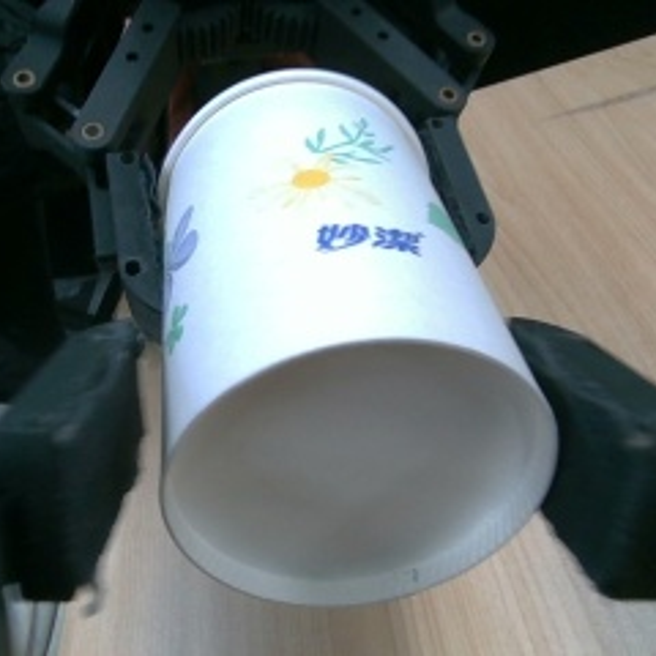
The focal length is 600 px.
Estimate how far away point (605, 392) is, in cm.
7.2
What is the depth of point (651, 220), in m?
0.311
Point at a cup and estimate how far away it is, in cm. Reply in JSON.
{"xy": [359, 422], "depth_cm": 7.2}
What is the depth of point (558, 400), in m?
0.078
